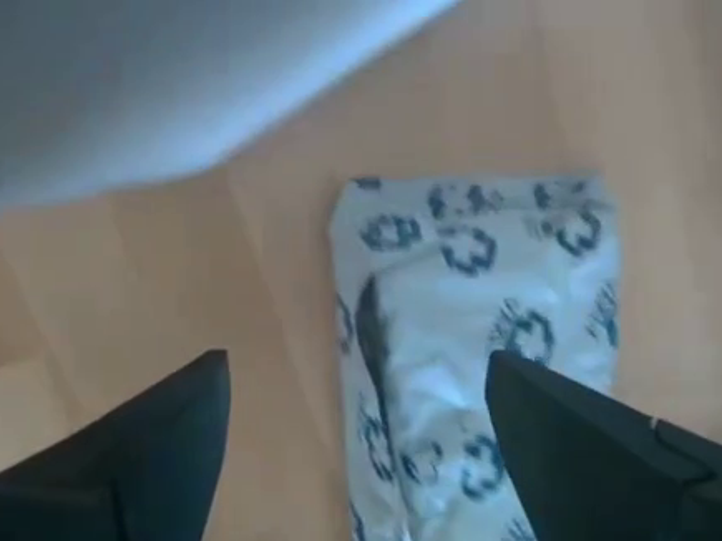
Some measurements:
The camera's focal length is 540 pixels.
Along the tool axis, the patterned packet sits beyond the tool tip by 8.3 centimeters.
Lining the jaws up with the patterned packet requires a translation of 4.7 centimeters to the right and 0.4 centimeters up.
